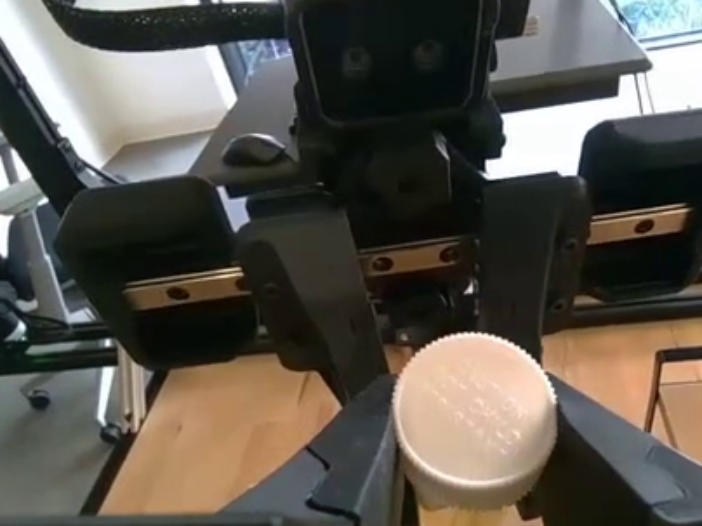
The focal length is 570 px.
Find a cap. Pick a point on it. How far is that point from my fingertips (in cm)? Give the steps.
Where the fingertips would meet: pixel (471, 396), depth ≈ 10.9 cm
Cap: pixel (476, 414), depth ≈ 8.8 cm
Ahead = object depth - fingertip depth = 8.8 - 10.9 = -2.1 cm
Right of the fingertips ≈ -0.1 cm
Down from the fingertips ≈ -0.1 cm
Total distance = √(ahead² + right² + down²) = √((-2.1)² + (-0.1)² + (-0.1)²) = 2.1 cm
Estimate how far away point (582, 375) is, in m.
0.584
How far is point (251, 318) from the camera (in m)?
0.173
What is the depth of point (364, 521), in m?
0.062
